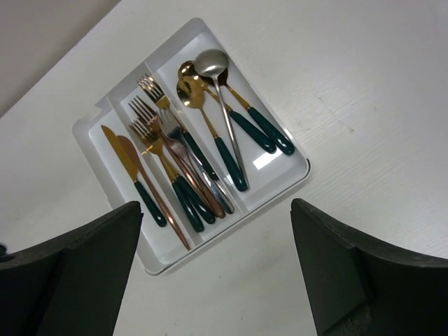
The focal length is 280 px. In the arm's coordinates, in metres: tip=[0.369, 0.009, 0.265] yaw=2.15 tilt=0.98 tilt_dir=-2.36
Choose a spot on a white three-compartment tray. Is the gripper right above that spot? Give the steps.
White three-compartment tray: pixel (274, 173)
Going straight down, the gripper lands at: (272, 197)
Error right in the picture ≈ 0.002 m
Error up in the picture ≈ 0.033 m
Picture right, in the arm's axes = (cos(yaw), sin(yaw)) = (cos(2.15), sin(2.15)) = (-0.547, 0.837)
Picture up, in the arm's axes = (-sin(yaw), cos(yaw)) = (-0.837, -0.547)
Move = error right × picture right + error up × picture up = 0.002 × (-0.547, 0.837) + 0.033 × (-0.837, -0.547) = (-0.029, -0.016) m
New position = tip + move = (0.369, 0.009) + (-0.029, -0.016) = (0.340, -0.007) m
Length of the move = √((-0.029)² + (-0.016)²) = 0.033 m
Lined up (within 0.02 m)? 0.033 ≥ 0.02, so no
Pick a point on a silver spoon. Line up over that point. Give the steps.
Silver spoon: pixel (211, 62)
Going straight down, the gripper lands at: (272, 197)
Error right in the picture ≈ -0.078 m
Error up in the picture ≈ 0.187 m
Picture right, in the arm's axes = (cos(yaw), sin(yaw)) = (cos(2.15), sin(2.15)) = (-0.547, 0.837)
Picture up, in the arm's axes = (-sin(yaw), cos(yaw)) = (-0.837, -0.547)
Move = error right × picture right + error up × picture up = -0.078 × (-0.547, 0.837) + 0.187 × (-0.837, -0.547) = (-0.114, -0.168) m
New position = tip + move = (0.369, 0.009) + (-0.114, -0.168) = (0.255, -0.159) m
Length of the move = √((-0.114)² + (-0.168)²) = 0.203 m
Lined up to begin with (within 0.02 m)? 0.203 ≥ 0.02, so no
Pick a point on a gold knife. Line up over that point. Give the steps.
Gold knife: pixel (131, 168)
Going straight down, the gripper lands at: (272, 197)
Error right in the picture ≈ -0.217 m
Error up in the picture ≈ 0.046 m
Picture right, in the arm's axes = (cos(yaw), sin(yaw)) = (cos(2.15), sin(2.15)) = (-0.547, 0.837)
Picture up, in the arm's axes = (-sin(yaw), cos(yaw)) = (-0.837, -0.547)
Move = error right × picture right + error up × picture up = -0.217 × (-0.547, 0.837) + 0.046 × (-0.837, -0.547) = (0.080, -0.207) m
New position = tip + move = (0.369, 0.009) + (0.080, -0.207) = (0.449, -0.198) m
Length of the move = √(0.080² + (-0.207)²) = 0.222 m
Lined up to begin with (within 0.02 m)? 0.222 ≥ 0.02, so no
